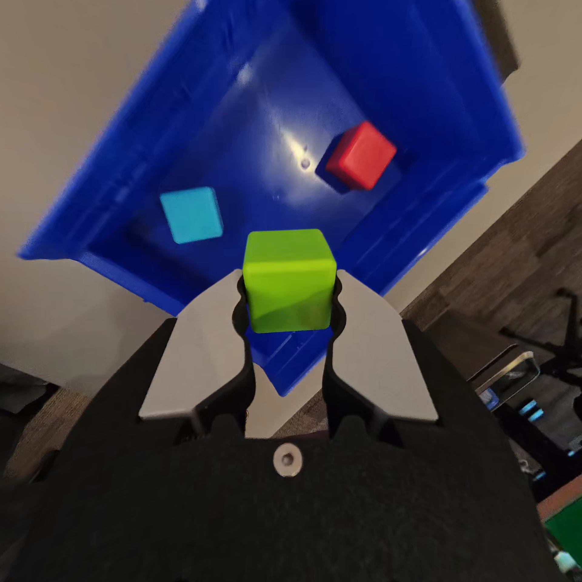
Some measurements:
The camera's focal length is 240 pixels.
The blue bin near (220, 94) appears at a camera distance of 208 millimeters.
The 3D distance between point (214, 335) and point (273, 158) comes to 214 millimeters.
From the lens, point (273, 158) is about 240 millimeters away.
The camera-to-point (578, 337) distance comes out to 1357 millimeters.
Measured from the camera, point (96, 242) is 202 millimeters away.
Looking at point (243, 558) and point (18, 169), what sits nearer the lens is point (243, 558).
